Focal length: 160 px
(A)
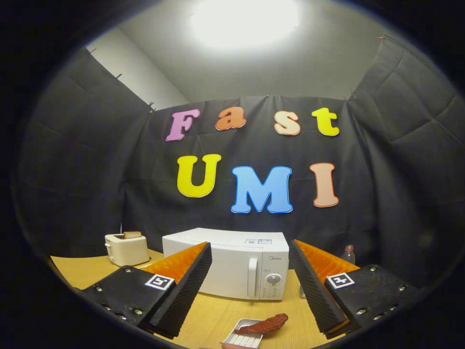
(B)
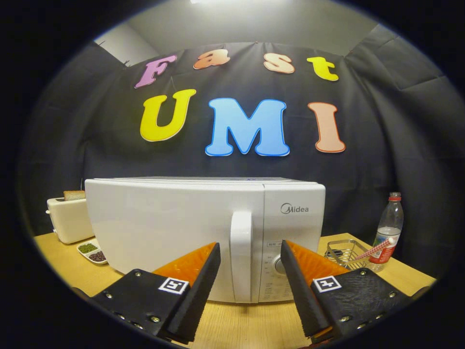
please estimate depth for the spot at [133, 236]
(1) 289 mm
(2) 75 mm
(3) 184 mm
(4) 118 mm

(3) 184 mm

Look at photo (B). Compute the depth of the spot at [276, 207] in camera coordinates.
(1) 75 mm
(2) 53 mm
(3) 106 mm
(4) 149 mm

(4) 149 mm

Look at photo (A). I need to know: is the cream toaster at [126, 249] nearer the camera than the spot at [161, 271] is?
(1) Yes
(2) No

(2) No

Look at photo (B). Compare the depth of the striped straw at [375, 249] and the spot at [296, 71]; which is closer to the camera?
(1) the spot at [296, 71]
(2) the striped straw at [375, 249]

(2) the striped straw at [375, 249]

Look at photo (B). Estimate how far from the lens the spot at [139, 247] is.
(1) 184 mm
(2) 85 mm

(1) 184 mm

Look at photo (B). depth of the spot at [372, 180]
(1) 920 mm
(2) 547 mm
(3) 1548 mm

(2) 547 mm

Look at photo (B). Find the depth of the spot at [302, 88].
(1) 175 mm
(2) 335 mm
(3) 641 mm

(3) 641 mm

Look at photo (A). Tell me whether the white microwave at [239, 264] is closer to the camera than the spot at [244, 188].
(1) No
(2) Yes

(2) Yes

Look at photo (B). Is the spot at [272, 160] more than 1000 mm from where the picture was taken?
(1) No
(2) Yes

(1) No

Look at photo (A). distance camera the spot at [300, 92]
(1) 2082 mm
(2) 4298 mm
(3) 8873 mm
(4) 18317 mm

(1) 2082 mm

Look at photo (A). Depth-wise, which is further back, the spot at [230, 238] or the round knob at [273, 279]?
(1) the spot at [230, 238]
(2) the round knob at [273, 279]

(1) the spot at [230, 238]

